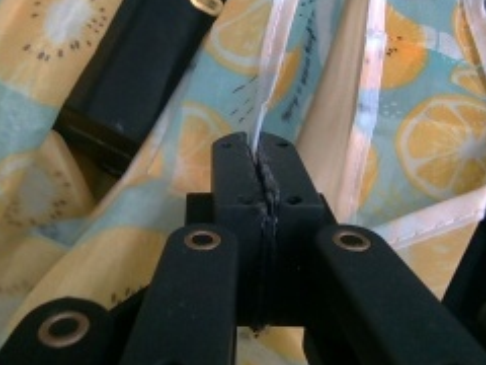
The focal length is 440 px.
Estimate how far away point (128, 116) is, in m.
0.13
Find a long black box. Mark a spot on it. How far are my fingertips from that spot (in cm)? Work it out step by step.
Where the fingertips would meet: pixel (248, 171), depth ~ 11.4 cm
Long black box: pixel (160, 21), depth ~ 14.8 cm
Forward = object depth - fingertip depth = 14.8 - 11.4 = 3.4 cm
Right of the fingertips ~ -2.6 cm
Down from the fingertips ~ -4.8 cm
Distance = sqrt(forward**2 + right**2 + down**2) = sqrt(3.4**2 + (-2.6)**2 + (-4.8)**2) = 6.4 cm
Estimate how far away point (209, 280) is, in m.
0.06
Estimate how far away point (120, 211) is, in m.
0.11
